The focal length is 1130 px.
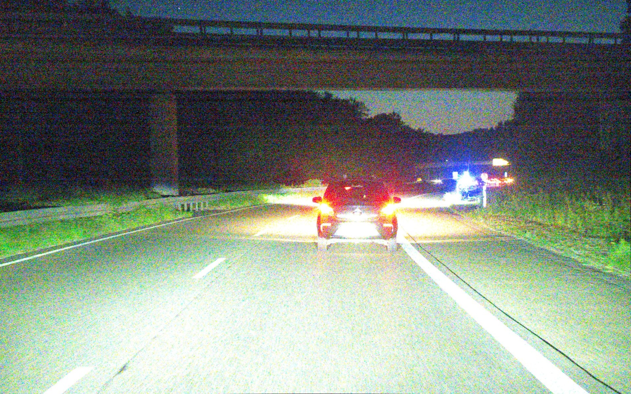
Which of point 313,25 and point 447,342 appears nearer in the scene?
point 447,342

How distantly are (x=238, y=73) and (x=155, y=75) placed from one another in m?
3.61

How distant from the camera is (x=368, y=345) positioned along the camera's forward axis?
10268 millimetres

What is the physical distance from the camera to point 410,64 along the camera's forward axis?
48890mm

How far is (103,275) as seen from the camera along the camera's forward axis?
1676 centimetres

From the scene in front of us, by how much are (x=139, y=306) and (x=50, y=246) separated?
10.5 metres

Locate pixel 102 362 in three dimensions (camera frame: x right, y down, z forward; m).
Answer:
(-1.72, 1.38, 9.20)

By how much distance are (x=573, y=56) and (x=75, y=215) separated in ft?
96.3

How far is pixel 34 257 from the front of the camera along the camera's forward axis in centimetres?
2018

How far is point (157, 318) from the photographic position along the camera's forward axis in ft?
39.2

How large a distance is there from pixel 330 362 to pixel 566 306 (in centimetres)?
497

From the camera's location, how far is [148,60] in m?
43.6

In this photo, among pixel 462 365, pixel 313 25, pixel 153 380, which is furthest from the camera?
pixel 313 25

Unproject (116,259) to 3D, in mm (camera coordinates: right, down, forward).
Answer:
(-3505, 1180, 20029)

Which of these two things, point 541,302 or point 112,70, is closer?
point 541,302

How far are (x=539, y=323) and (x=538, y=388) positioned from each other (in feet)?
12.2

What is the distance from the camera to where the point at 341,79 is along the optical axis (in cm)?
4807

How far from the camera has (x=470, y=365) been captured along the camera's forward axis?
911cm

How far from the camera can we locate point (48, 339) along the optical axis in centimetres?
1034

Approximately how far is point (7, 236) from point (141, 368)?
12.6 m

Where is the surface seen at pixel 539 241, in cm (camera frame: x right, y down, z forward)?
(539, 115, 2684)

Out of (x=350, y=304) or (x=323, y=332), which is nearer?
(x=323, y=332)

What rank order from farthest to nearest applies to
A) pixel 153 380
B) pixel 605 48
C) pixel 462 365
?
pixel 605 48 > pixel 462 365 > pixel 153 380
